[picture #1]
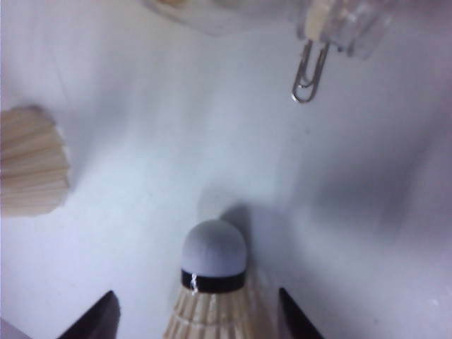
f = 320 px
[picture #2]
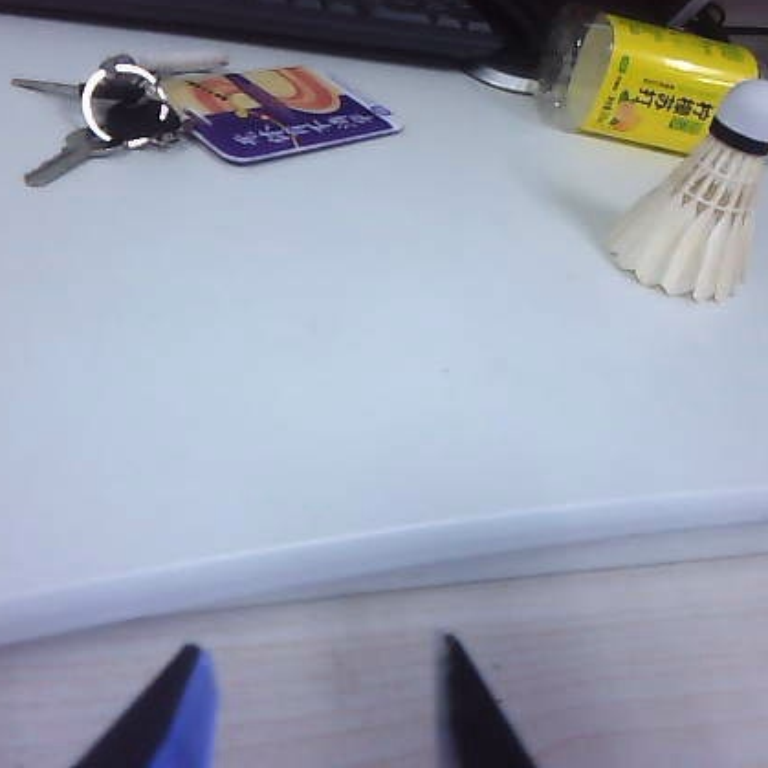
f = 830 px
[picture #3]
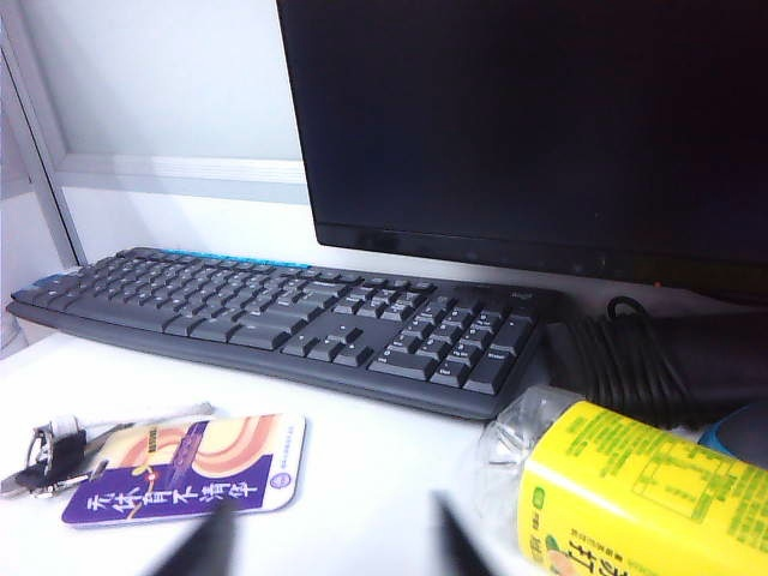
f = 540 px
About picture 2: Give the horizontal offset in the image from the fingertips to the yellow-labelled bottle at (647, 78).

13.5 centimetres right

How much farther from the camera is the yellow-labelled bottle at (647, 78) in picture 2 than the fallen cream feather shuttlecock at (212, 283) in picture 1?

32.3 centimetres

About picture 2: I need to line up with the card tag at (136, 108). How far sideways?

10.3 centimetres left

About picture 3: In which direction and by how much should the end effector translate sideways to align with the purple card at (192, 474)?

9.8 centimetres left

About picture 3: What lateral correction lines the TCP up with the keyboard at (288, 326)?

6.8 centimetres left

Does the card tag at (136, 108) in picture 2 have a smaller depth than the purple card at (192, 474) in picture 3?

nope

